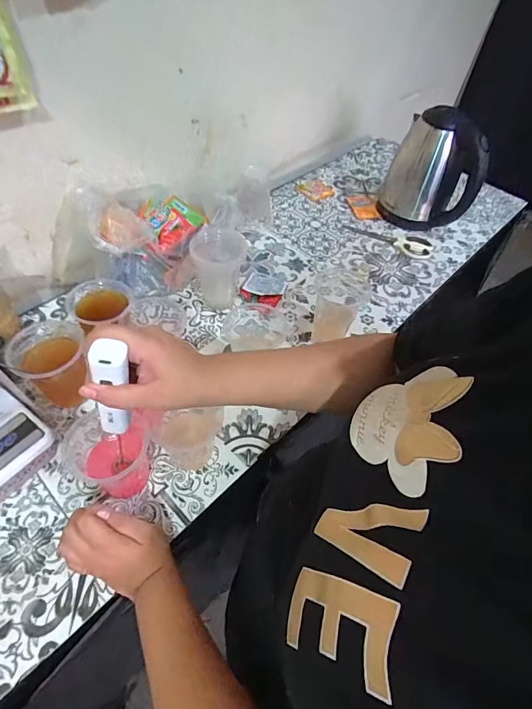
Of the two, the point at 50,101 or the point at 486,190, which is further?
the point at 486,190

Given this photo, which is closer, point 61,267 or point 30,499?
point 30,499

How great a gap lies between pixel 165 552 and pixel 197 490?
0.306ft

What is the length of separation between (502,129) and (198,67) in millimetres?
984

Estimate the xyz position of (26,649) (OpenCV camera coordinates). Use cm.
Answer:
(-24.3, 29.8, 38.6)

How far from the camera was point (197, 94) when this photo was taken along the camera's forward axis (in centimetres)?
110.0

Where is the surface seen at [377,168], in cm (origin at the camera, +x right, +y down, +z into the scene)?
(31.1, -52.0, 106.3)

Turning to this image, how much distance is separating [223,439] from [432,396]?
34.8 centimetres

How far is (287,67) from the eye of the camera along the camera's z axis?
1.01 m

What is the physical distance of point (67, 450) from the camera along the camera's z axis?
0.50 meters

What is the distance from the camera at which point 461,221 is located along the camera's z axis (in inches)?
36.13

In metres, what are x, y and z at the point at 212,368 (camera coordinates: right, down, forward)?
(-0.049, 0.013, 0.351)

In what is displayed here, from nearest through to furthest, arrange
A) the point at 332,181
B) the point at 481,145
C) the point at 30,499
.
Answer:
the point at 30,499
the point at 481,145
the point at 332,181

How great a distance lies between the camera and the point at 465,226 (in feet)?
3.01

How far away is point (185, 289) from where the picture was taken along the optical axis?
71.0 cm

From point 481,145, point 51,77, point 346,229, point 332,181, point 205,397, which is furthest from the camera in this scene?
point 332,181

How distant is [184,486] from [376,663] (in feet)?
1.19

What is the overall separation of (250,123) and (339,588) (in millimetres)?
1372

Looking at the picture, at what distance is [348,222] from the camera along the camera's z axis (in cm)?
89.2

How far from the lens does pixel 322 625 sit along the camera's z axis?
0.20m

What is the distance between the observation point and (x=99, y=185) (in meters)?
0.62

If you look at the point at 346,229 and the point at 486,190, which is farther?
the point at 486,190

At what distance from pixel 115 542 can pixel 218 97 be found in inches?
46.87
